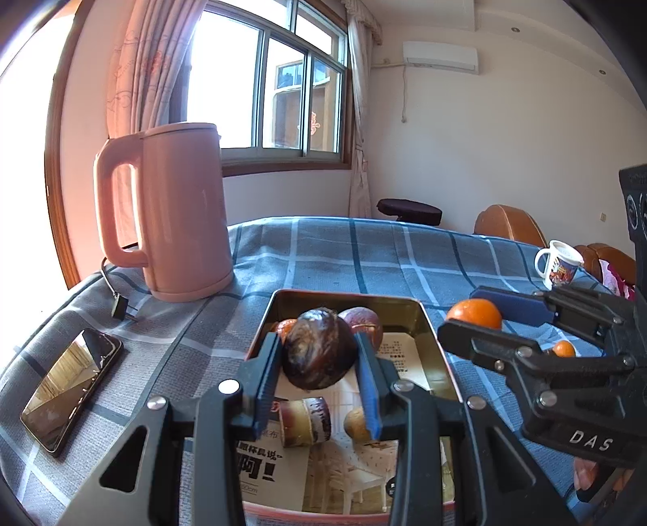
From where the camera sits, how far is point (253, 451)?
0.433 feet

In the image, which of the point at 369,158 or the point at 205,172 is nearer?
the point at 205,172

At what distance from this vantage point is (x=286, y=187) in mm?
1578

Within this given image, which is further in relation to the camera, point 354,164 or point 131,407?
point 354,164

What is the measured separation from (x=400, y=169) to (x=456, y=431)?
267.2cm

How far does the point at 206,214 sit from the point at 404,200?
231.2 cm

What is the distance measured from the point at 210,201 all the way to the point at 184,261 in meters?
0.09

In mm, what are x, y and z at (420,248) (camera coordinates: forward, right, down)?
(428, 193, -53)

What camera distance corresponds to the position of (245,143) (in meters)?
1.28

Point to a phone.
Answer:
(68,388)

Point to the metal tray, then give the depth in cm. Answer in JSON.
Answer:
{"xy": [424, 321], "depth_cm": 21.6}

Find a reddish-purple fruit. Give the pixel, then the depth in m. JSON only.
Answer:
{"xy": [364, 323], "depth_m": 0.199}

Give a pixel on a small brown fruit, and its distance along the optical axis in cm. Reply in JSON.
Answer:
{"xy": [356, 423], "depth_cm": 14.2}

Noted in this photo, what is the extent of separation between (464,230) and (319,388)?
2.65m

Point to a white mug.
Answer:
(559, 265)

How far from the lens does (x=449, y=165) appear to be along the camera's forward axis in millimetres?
2038

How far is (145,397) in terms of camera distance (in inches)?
5.94

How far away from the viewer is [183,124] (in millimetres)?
215

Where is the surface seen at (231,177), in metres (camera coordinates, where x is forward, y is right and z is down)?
(1.156, -0.439, -0.513)

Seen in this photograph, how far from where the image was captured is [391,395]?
2.94 inches

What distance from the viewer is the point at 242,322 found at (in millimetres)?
268

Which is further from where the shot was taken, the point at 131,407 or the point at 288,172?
the point at 288,172

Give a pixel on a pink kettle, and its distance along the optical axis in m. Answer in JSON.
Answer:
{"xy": [177, 218], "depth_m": 0.265}
